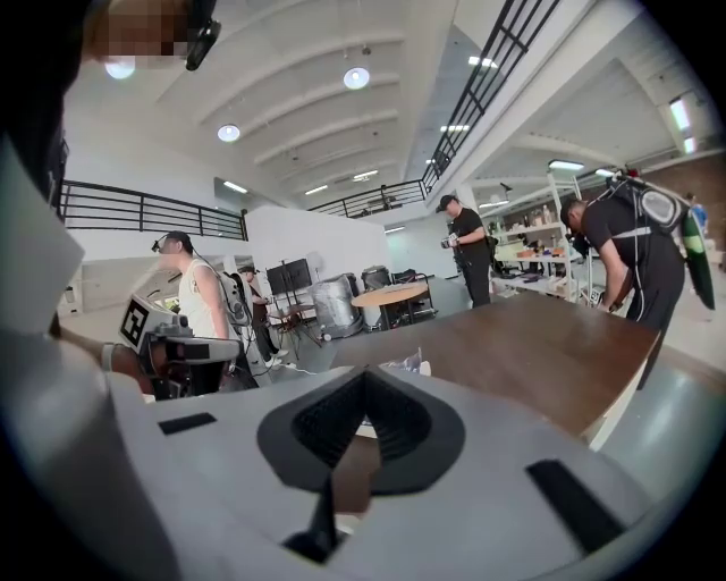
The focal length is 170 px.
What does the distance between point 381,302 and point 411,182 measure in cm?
523.0

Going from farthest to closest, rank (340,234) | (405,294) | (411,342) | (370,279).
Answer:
(340,234) → (370,279) → (405,294) → (411,342)

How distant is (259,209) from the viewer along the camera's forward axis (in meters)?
4.417

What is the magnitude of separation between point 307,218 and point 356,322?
10.274ft

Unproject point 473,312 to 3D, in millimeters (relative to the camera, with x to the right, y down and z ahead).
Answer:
(588, 154, 825)

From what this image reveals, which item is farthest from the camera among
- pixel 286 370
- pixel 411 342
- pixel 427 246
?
pixel 427 246

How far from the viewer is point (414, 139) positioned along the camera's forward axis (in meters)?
4.493

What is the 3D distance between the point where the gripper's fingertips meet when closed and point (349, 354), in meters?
0.729

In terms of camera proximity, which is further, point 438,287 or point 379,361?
point 438,287

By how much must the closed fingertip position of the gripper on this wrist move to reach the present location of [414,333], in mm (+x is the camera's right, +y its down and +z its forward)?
(255, 191, 706)

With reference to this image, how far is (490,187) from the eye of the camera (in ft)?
11.355

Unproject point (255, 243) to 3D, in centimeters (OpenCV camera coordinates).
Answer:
(-324.4, -121.3, 452.2)

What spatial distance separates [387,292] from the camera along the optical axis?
2.164 metres

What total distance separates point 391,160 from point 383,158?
0.478m

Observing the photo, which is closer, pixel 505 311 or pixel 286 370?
pixel 505 311

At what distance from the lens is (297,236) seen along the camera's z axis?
4384mm

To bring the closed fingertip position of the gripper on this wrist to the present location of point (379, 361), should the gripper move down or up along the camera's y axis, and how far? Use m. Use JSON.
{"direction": "down", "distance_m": 0.261}

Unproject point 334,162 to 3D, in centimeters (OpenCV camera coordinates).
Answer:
(-135.9, -539.1, 660.6)

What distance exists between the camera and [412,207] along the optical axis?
5.271 metres

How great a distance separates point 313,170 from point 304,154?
121.2cm

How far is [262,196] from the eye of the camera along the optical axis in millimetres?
6033

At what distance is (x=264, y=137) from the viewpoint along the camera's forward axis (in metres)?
4.234

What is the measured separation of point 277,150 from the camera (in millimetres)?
4940

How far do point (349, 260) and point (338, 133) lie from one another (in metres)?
4.849

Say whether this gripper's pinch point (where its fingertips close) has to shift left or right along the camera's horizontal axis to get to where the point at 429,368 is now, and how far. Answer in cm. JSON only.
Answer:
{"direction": "right", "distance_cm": 21.1}

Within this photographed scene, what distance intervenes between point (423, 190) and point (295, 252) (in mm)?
4784
